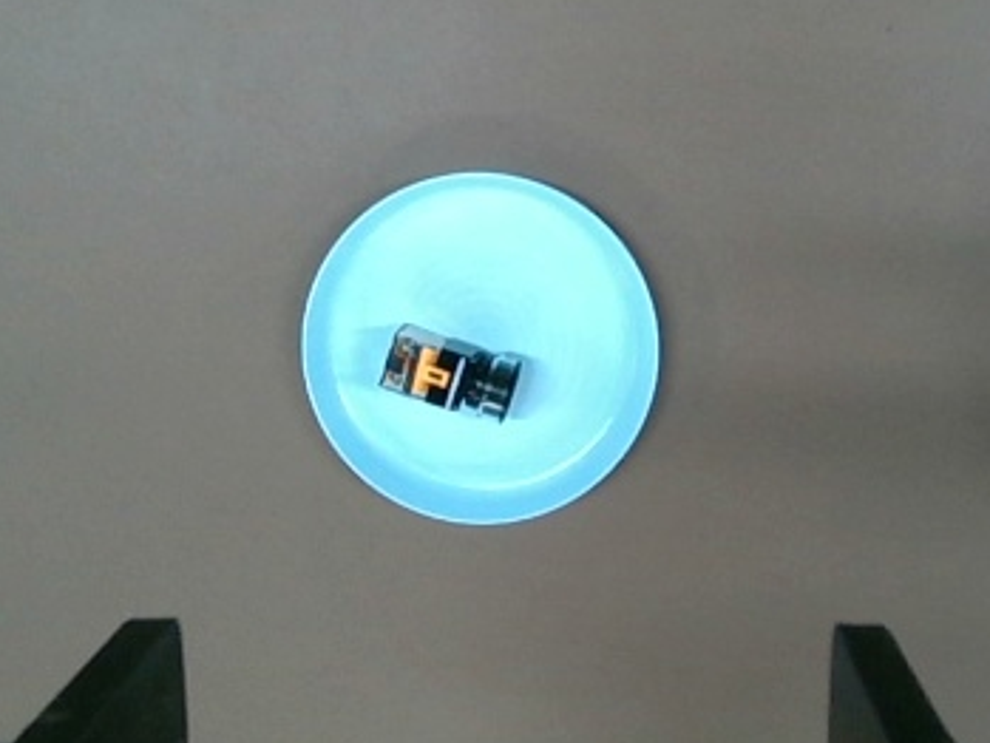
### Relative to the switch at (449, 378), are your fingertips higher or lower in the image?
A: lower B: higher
A

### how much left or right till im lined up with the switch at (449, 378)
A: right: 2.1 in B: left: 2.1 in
B

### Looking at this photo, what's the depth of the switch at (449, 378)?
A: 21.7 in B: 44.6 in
A

